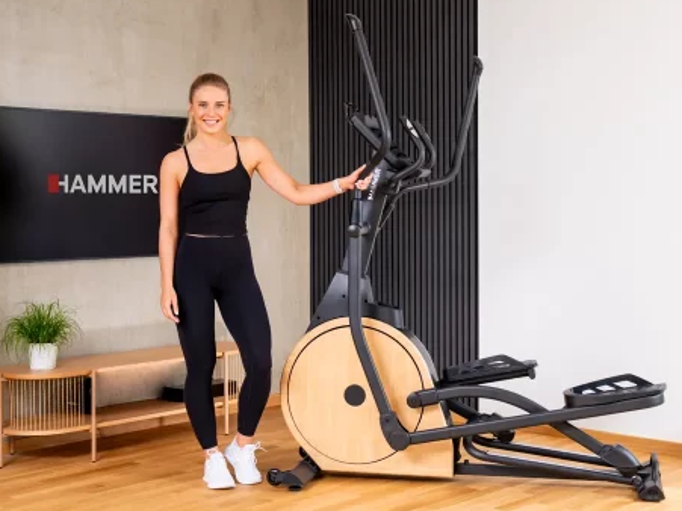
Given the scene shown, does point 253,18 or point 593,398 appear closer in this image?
point 593,398

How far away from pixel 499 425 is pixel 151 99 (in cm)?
254

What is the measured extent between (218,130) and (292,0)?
2128mm

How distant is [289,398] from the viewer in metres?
4.28

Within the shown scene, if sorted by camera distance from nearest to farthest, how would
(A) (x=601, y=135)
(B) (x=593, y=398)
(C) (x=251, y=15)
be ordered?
1. (B) (x=593, y=398)
2. (A) (x=601, y=135)
3. (C) (x=251, y=15)

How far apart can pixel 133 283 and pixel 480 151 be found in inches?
72.9

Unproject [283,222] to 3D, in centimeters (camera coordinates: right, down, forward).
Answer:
(-32, -18, 609)

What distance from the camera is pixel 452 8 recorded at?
17.8 feet

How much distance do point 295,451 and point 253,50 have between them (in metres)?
2.28

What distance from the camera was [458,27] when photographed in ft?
17.8

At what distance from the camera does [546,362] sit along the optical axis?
512cm

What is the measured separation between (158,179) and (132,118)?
328 mm

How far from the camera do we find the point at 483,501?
12.8 ft

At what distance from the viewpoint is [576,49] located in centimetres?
494

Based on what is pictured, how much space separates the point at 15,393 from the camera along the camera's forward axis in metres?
4.91

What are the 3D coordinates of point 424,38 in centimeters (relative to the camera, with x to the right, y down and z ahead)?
(43, -112, 556)

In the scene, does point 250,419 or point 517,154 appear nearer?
point 250,419

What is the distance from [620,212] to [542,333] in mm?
718

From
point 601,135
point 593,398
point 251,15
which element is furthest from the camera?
point 251,15

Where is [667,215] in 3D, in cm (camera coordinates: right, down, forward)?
(142, -17, 464)

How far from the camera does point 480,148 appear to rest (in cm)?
536

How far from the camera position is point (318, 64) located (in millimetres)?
6117
